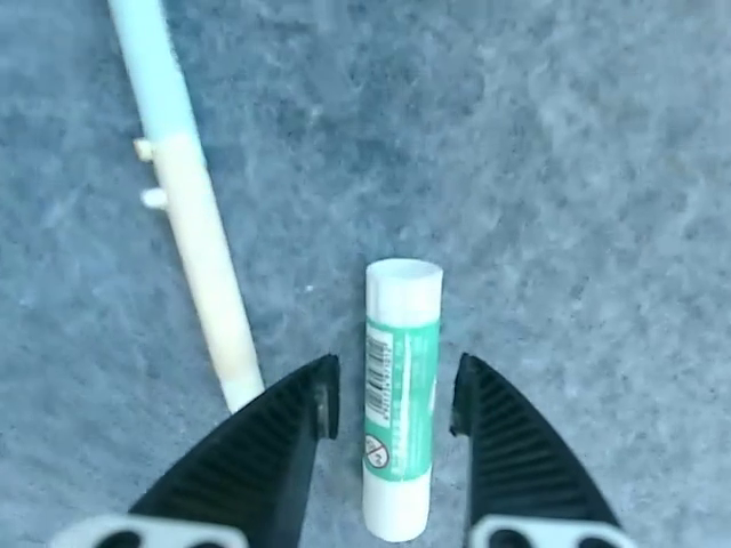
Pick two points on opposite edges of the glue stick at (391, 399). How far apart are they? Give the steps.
Real size ~ 1.8 cm
Edge pixels: (365, 399), (433, 400)
Apparent size = sqrt((433 - 365)**2 + (400 - 399)**2) = 68 px
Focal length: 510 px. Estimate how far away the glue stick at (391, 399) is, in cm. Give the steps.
Depth = focal length * real size / apparent size = 510 * 1.8 / 68 = 13.5 cm
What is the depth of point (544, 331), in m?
0.15
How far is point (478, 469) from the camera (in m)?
0.09
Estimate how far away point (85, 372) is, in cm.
15.2
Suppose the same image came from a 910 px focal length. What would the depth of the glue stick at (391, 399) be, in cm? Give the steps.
Depth = focal length * real size / apparent size = 910 * 1.8 / 68 = 24.1 cm
